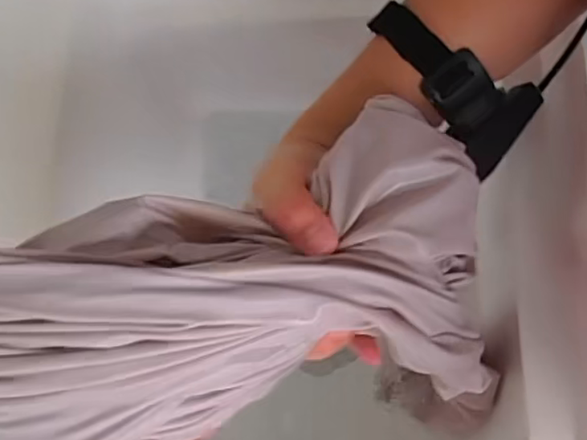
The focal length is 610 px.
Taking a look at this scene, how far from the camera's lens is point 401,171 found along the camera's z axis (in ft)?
0.934

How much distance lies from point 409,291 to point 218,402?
9.2 centimetres

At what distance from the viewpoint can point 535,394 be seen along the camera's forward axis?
383 mm

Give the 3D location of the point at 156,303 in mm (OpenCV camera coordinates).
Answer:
(-49, 31, 249)

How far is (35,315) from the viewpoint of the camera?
0.248m

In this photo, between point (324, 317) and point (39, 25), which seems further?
point (39, 25)

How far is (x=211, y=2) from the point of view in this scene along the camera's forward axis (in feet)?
1.603

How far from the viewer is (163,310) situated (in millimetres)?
249

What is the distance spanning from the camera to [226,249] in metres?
0.278

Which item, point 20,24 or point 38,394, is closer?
point 38,394

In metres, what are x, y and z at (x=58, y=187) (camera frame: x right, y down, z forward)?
(-0.199, -0.030, 0.602)

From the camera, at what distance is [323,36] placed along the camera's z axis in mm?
488

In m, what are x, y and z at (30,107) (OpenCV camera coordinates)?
(-0.213, -0.096, 0.575)

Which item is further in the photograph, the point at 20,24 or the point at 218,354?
the point at 20,24

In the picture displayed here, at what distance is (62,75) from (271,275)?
15.36 inches

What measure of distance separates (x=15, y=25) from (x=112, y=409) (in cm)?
39.9

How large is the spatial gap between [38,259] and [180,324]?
55mm

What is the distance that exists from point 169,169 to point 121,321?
39.1 cm

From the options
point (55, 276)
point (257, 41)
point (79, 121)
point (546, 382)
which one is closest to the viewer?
point (55, 276)

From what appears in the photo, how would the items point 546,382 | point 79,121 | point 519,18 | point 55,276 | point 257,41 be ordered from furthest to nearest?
1. point 79,121
2. point 257,41
3. point 546,382
4. point 519,18
5. point 55,276

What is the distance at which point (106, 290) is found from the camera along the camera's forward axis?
0.247 meters

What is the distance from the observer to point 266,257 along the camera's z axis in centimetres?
28.1

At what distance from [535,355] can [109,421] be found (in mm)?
257
